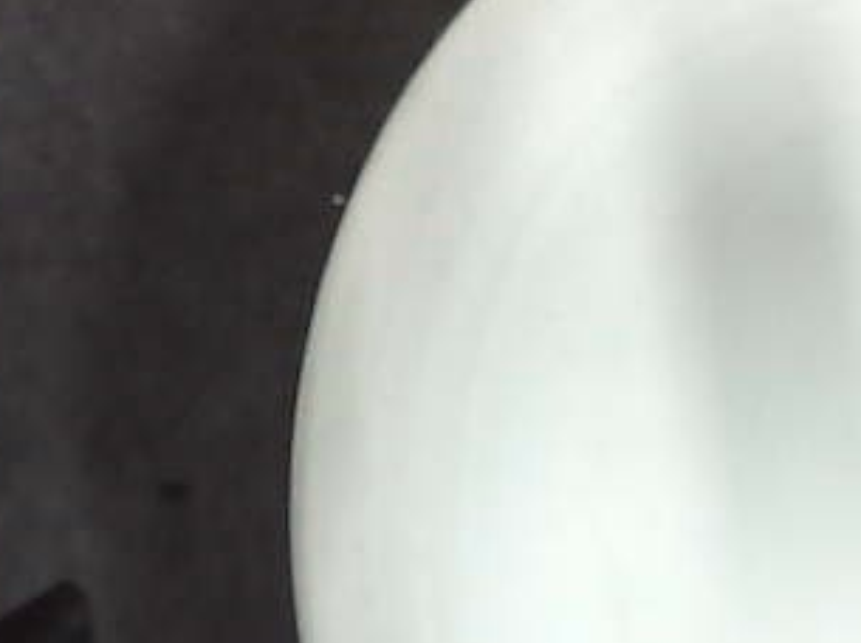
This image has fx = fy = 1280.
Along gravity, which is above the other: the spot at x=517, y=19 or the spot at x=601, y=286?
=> The spot at x=517, y=19
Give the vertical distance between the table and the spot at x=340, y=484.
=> 0.019 meters
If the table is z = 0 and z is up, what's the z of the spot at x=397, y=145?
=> 0.024 meters
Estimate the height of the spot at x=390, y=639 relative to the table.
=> 0.016 meters
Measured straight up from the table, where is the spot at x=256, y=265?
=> 0.000 meters
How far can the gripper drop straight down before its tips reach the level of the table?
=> 0.068 meters
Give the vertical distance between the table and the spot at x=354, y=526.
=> 0.018 meters
